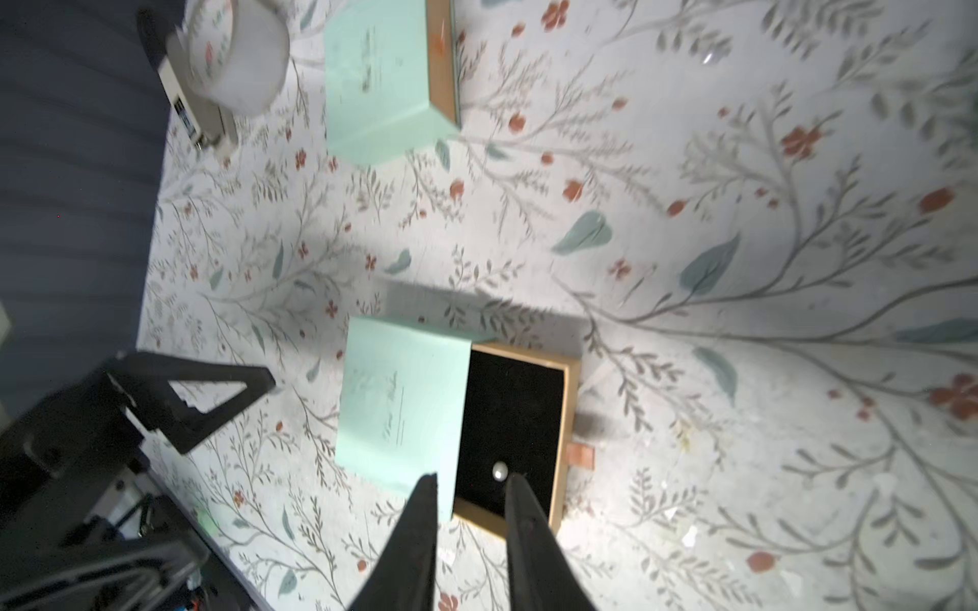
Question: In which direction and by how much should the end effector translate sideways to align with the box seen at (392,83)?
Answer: 0.053 m to the left, approximately.

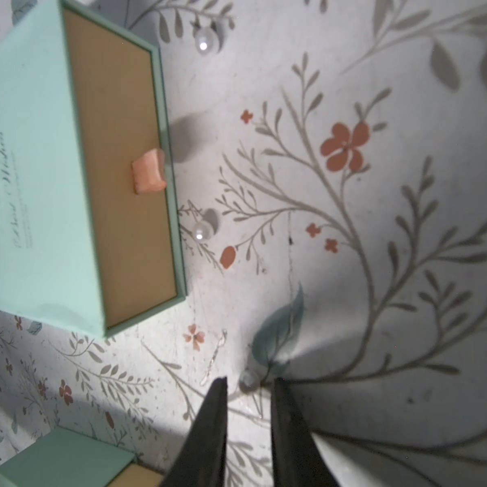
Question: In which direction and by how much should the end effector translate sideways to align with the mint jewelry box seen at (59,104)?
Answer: 0.055 m to the left, approximately.

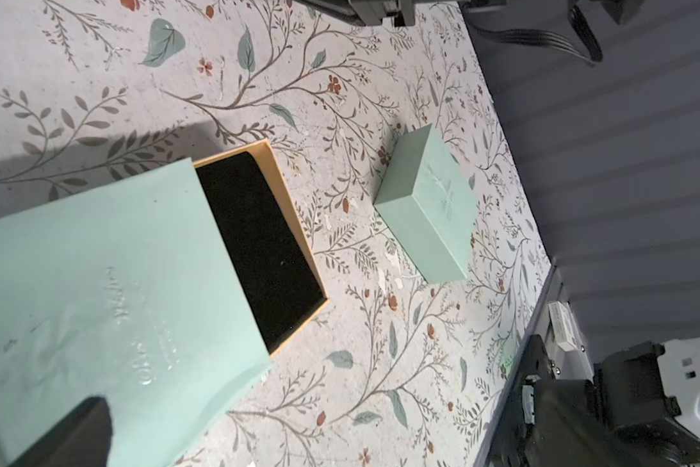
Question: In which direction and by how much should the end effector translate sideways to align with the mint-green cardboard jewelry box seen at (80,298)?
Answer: 0.076 m to the left, approximately.

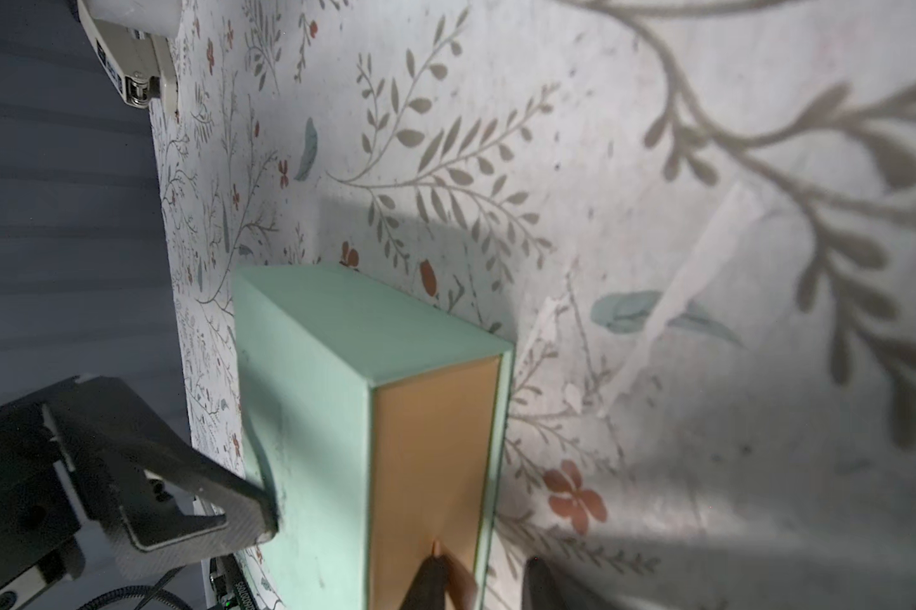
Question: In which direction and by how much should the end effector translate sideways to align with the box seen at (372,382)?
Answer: 0.021 m to the left, approximately.

